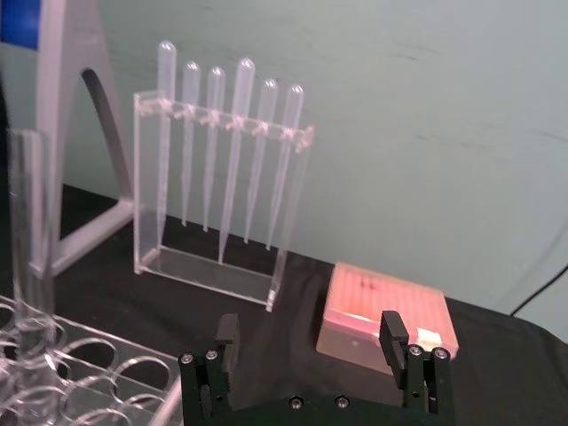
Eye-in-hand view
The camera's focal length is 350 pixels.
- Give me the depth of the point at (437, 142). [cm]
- 64.9 cm.
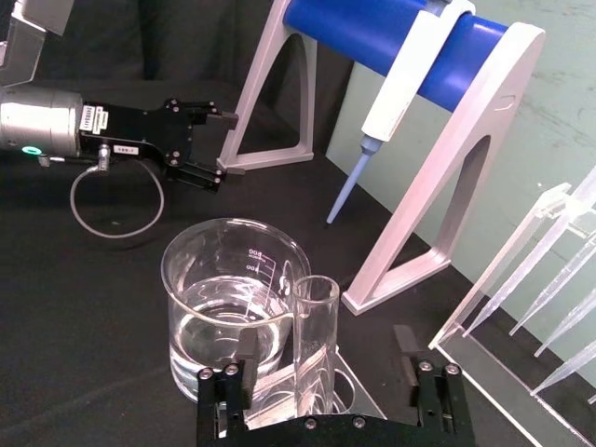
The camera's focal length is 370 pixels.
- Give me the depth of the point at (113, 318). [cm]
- 32.7 cm.
